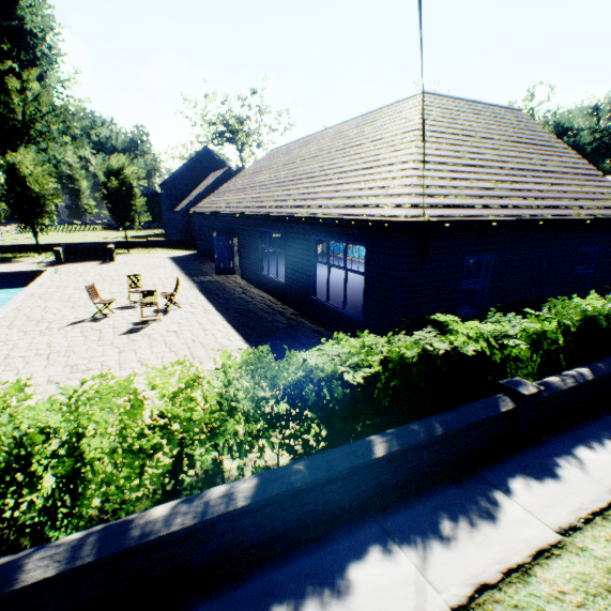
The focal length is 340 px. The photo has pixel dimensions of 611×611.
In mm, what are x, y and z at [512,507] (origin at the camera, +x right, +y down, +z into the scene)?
(2585, 2541, 4391)

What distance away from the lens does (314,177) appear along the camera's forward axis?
13.4m

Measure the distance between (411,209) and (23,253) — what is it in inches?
1304

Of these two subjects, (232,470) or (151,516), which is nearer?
(151,516)

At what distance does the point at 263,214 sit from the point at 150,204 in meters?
56.3

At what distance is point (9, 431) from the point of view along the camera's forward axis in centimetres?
303

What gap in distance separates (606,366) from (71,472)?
8771 millimetres

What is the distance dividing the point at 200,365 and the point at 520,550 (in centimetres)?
674

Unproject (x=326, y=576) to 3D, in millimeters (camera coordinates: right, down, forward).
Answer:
(213, 2759, 3473)

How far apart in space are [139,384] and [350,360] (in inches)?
199

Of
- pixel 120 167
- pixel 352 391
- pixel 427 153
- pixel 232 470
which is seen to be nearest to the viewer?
pixel 352 391

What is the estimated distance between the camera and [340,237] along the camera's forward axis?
9.60m

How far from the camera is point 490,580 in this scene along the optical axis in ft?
11.5

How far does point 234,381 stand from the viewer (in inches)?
154

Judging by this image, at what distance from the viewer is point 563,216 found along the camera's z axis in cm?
967

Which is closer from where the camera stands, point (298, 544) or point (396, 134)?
point (298, 544)

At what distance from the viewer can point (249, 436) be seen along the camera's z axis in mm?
4550

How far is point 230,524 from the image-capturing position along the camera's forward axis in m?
3.48

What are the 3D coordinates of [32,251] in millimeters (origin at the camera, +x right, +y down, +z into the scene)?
(-23176, -4544, 28108)

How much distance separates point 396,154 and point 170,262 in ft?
60.7

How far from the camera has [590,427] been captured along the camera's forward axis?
20.0 feet

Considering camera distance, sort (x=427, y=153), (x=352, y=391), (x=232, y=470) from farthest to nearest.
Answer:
(x=427, y=153)
(x=232, y=470)
(x=352, y=391)

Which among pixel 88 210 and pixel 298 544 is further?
pixel 88 210
